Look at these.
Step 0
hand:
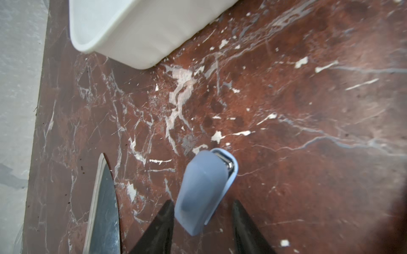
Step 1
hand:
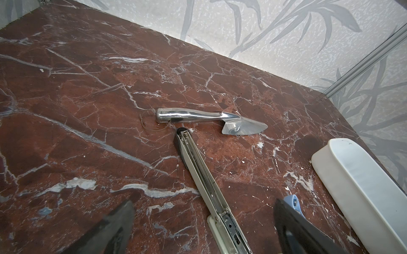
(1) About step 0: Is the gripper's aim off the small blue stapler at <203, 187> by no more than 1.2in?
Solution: Yes.
